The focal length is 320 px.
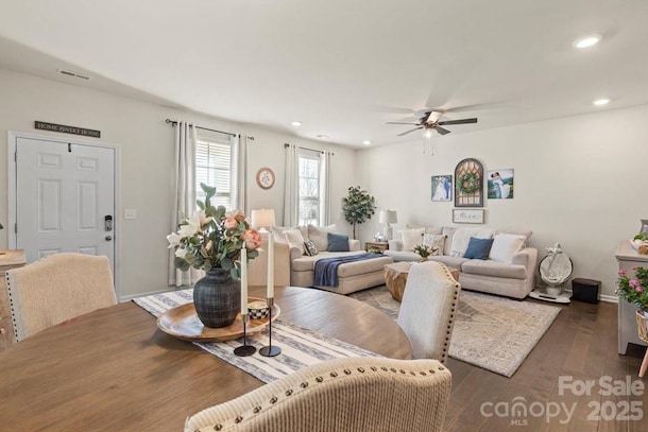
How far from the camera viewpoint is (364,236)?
292 inches

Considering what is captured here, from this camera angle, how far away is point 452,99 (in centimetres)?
393

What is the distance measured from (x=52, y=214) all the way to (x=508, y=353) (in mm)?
4836

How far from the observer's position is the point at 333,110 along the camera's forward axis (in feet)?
14.8

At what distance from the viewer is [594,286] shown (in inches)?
163

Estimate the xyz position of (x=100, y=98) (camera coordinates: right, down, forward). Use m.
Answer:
(-2.70, -1.43, 3.86)

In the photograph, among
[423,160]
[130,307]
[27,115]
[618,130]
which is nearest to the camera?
[130,307]

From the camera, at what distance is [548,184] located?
485cm

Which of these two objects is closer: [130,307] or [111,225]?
[130,307]

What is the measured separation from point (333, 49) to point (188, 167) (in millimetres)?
2816

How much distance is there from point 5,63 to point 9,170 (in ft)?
3.44

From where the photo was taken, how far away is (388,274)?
4226 mm

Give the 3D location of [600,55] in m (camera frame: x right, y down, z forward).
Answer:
(2.47, -1.43, 2.79)

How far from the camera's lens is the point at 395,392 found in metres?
0.51

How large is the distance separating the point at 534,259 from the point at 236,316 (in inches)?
190

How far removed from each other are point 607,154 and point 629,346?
9.25ft

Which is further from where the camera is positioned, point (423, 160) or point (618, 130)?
point (423, 160)

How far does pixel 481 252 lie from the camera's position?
4.93 m

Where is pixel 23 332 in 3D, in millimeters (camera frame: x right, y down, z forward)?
(-1291, 502, 1395)

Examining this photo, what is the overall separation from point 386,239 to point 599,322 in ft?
11.9

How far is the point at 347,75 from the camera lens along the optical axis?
3322 mm

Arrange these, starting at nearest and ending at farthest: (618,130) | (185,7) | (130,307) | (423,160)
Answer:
(130,307), (185,7), (618,130), (423,160)

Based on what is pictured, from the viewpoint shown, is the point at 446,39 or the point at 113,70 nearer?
the point at 446,39
